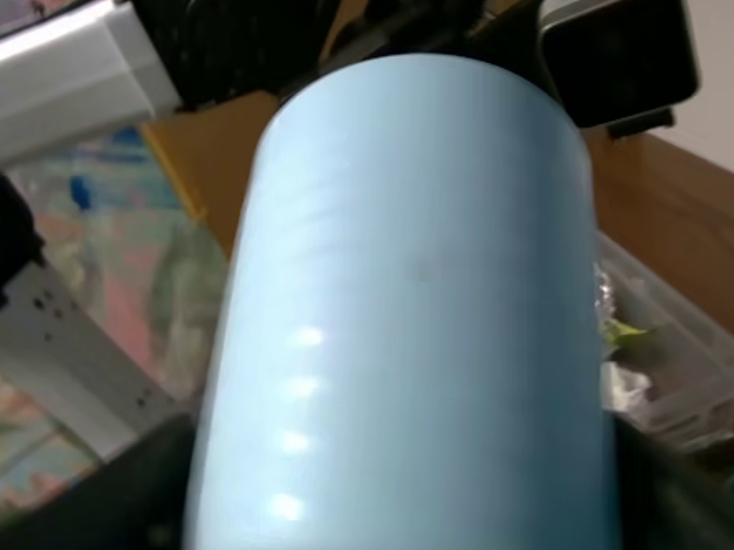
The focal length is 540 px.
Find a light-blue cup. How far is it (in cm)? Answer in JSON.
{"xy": [405, 297], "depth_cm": 7.3}
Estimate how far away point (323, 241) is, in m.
0.079
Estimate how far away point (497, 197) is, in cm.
8.2
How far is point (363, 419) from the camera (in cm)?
6.6
